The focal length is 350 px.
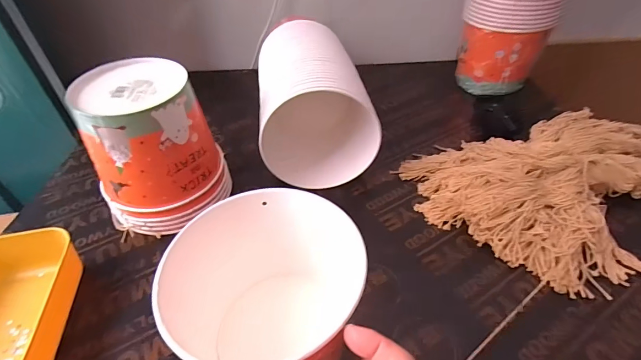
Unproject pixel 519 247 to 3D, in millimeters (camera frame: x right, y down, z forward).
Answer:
(241, 82, 417)

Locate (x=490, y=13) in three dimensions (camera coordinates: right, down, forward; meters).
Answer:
(0.307, -0.301, 0.624)

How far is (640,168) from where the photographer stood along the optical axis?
0.46 meters

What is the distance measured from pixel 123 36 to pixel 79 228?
2.132 ft

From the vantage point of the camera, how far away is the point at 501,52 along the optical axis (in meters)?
0.65

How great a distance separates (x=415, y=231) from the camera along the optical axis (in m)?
0.46

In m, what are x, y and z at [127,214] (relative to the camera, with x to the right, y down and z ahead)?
(-0.255, 0.045, 0.456)

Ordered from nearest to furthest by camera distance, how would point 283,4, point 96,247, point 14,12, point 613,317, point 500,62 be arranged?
1. point 613,317
2. point 96,247
3. point 14,12
4. point 500,62
5. point 283,4

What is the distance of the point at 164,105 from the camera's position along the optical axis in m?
0.38

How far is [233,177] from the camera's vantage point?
0.55m

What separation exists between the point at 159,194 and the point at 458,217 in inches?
15.19

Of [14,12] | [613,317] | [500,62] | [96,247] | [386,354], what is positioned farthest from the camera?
[500,62]

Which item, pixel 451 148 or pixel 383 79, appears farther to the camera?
pixel 383 79

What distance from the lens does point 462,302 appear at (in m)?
0.38

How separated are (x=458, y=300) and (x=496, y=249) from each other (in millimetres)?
91

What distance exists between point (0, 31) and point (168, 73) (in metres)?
0.33

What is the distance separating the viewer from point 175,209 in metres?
0.45

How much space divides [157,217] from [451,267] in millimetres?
378

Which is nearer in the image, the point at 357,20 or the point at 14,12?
the point at 14,12

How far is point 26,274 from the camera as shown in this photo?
0.42 metres

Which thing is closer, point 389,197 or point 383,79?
point 389,197

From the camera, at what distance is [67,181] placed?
56.4cm

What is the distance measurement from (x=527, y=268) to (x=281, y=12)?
0.69m
